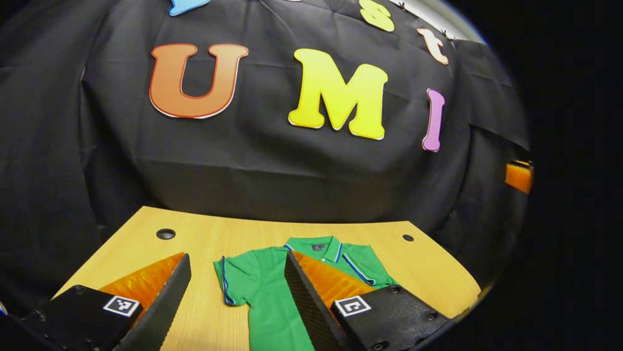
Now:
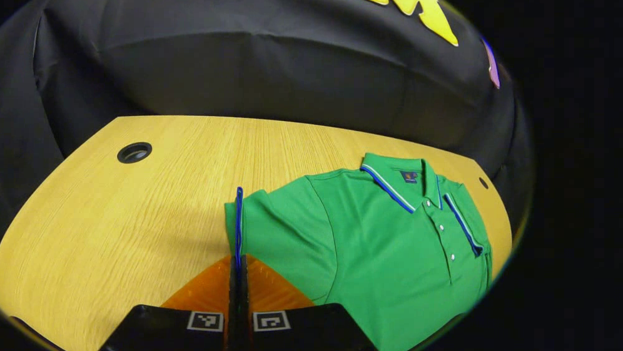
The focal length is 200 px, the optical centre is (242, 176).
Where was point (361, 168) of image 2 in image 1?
[284, 245]
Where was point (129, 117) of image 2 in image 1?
[153, 208]
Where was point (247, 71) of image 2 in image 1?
[227, 190]
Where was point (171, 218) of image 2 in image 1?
[193, 265]
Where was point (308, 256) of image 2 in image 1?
[248, 279]
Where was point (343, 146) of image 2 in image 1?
[278, 234]
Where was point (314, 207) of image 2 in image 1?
[254, 262]
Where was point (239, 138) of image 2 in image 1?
[222, 230]
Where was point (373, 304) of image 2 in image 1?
[276, 297]
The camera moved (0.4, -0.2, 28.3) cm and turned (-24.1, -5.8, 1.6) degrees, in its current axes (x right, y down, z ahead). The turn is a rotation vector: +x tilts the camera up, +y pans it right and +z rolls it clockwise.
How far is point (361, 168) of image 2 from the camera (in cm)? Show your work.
Same point in image 1: (284, 245)
Lens distortion: too large to triangulate
Estimated depth ≈ 23.9 cm
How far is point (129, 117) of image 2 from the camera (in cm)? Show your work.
Same point in image 1: (153, 208)
Lens distortion: too large to triangulate
Estimated depth ≈ 36.0 cm
